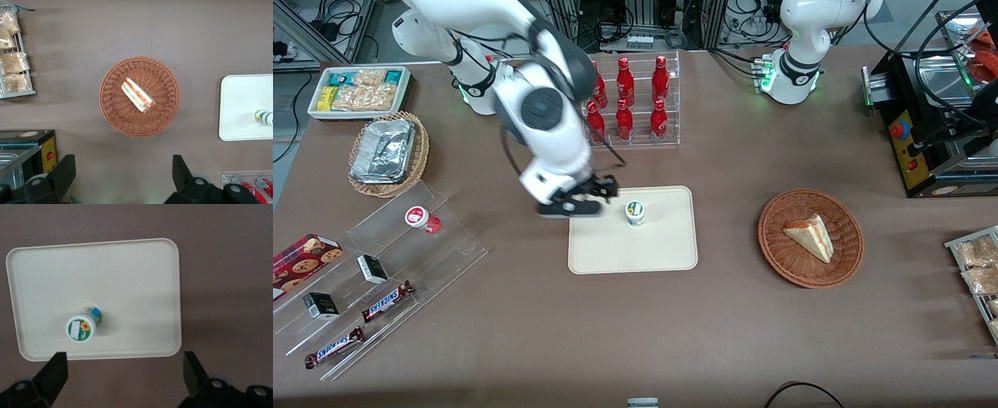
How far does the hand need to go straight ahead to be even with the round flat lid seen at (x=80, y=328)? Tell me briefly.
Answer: Roughly 21.5cm ahead of the tips.
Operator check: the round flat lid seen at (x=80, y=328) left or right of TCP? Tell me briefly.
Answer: The round flat lid seen at (x=80, y=328)? left.
